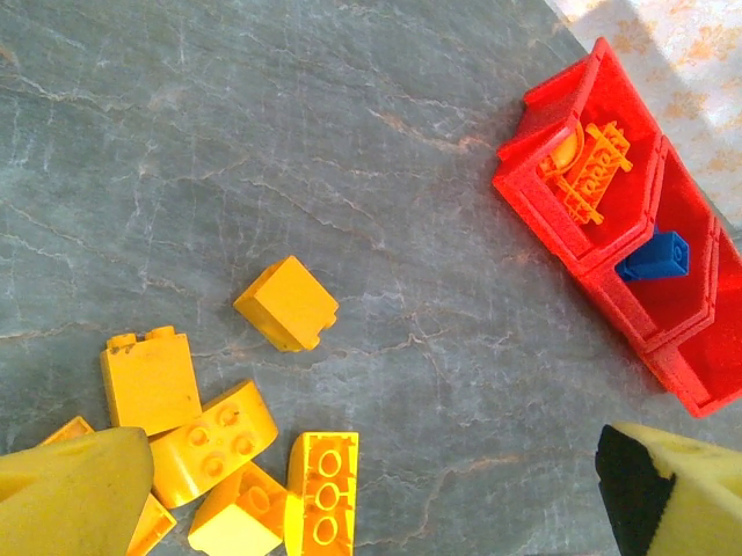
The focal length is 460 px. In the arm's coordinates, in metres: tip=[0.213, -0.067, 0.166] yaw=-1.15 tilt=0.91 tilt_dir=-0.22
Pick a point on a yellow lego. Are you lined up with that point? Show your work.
Yellow lego: at (284, 304)
Spot straight below the gripper: (193, 418)
Offset right in the picture ≈ 0.041 m
Offset up in the picture ≈ 0.054 m
Picture right, in the arm's axes = (cos(yaw), sin(yaw)) = (cos(-1.15), sin(-1.15)) = (0.408, -0.913)
Picture up, in the arm's axes = (-sin(yaw), cos(yaw)) = (0.913, 0.408)
Move = offset right × picture right + offset up × picture up = 0.041 × (0.408, -0.913) + 0.054 × (0.913, 0.408) = (0.066, -0.015) m
New position = tip + move = (0.213, -0.067) + (0.066, -0.015) = (0.279, -0.082) m
Length of the move = √(0.066² + (-0.015)²) = 0.068 m
Lined up (within 0.02 m)? 0.068 ≥ 0.02, so no
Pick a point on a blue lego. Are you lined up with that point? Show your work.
Blue lego: at (663, 257)
Spot straight below the gripper: (193, 418)
Offset right in the picture ≈ 0.394 m
Offset up in the picture ≈ 0.123 m
Picture right, in the arm's axes = (cos(yaw), sin(yaw)) = (cos(-1.15), sin(-1.15)) = (0.408, -0.913)
Picture up, in the arm's axes = (-sin(yaw), cos(yaw)) = (0.913, 0.408)
Move = offset right × picture right + offset up × picture up = 0.394 × (0.408, -0.913) + 0.123 × (0.913, 0.408) = (0.273, -0.310) m
New position = tip + move = (0.213, -0.067) + (0.273, -0.310) = (0.486, -0.377) m
Length of the move = √(0.273² + (-0.310)²) = 0.413 m
Lined up (within 0.02 m)? 0.413 ≥ 0.02, so no
